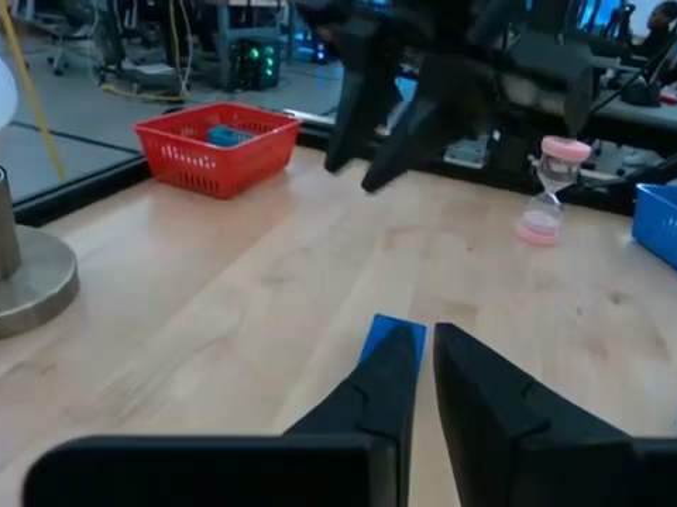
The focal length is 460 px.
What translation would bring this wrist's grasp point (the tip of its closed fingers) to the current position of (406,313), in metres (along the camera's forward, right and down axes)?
(0.215, 0.030, 0.023)

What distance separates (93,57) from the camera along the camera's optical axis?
384.5cm

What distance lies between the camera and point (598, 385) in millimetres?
273

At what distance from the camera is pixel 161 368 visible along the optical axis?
0.261m

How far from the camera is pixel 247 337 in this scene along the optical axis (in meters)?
0.288

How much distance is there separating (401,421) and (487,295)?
1.018ft

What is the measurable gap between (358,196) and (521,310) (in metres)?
0.225

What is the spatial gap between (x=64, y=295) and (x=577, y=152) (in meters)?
0.416

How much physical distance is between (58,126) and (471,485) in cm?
367.3

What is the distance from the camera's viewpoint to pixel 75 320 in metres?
0.289

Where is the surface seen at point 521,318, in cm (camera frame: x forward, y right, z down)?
(32.9, 13.6, 4.9)

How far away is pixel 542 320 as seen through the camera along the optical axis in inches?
12.96

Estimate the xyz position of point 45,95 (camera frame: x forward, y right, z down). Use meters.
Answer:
(3.722, -2.251, -1.227)

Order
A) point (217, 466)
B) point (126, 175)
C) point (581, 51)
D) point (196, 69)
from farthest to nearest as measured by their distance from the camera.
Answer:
point (196, 69) > point (126, 175) > point (581, 51) > point (217, 466)

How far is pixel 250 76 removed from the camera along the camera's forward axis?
14.560ft

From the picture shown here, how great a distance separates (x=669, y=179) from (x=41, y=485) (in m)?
0.632

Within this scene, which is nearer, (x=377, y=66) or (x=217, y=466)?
(x=217, y=466)

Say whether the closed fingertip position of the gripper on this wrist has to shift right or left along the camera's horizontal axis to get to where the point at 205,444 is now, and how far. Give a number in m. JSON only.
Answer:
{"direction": "left", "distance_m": 0.030}

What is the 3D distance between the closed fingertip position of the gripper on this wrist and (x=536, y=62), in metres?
0.144

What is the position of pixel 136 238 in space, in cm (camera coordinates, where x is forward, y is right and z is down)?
(38.2, -16.2, -1.2)

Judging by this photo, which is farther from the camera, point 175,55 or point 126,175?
point 175,55

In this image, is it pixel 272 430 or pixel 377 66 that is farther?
pixel 377 66

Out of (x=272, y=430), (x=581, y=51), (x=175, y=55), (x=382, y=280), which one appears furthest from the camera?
(x=175, y=55)

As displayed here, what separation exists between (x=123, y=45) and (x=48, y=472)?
4.495 m

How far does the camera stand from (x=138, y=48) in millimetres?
3922

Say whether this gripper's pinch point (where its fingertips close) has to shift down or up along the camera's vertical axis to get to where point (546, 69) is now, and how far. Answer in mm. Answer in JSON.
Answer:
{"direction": "up", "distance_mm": 98}

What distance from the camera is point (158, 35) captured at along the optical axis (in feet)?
12.725
